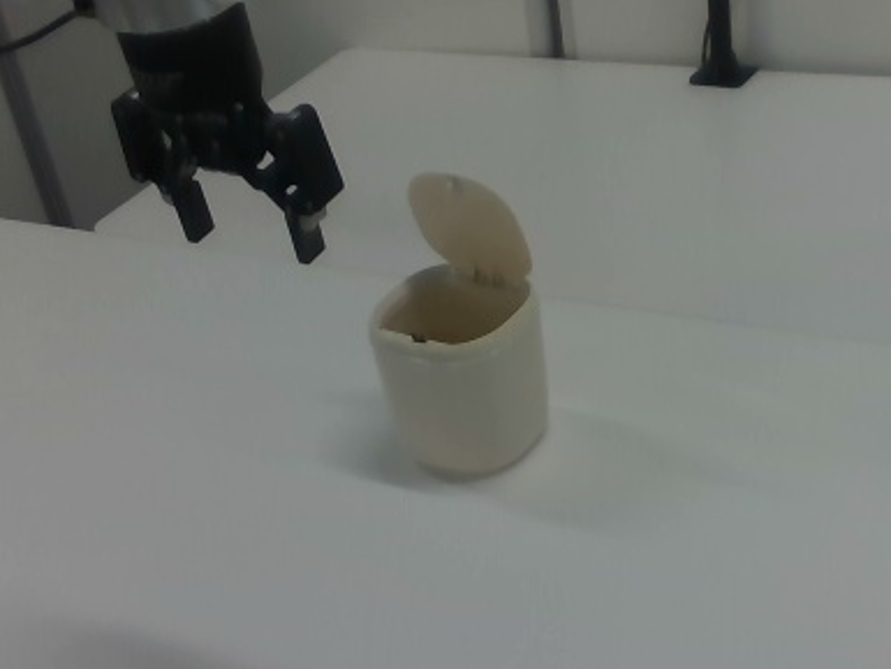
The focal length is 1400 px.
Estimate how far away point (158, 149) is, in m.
0.913
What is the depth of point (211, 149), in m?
0.846
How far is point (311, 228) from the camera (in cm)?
87.0
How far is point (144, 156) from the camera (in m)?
0.896
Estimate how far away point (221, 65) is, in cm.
80.5
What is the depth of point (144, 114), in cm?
87.9
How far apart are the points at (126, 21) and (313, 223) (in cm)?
16.6
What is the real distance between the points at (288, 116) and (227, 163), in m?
0.054
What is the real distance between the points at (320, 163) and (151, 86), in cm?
10.6
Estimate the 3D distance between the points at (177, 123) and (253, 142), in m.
0.057
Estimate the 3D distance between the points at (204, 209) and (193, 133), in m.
0.084
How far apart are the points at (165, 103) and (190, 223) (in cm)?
12.3
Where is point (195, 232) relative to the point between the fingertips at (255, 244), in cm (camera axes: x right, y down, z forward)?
-4.2, -0.9, 1.1
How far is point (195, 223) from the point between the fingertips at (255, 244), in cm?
4.5
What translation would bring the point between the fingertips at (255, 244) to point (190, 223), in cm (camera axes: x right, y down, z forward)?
-4.4, -1.4, 0.6
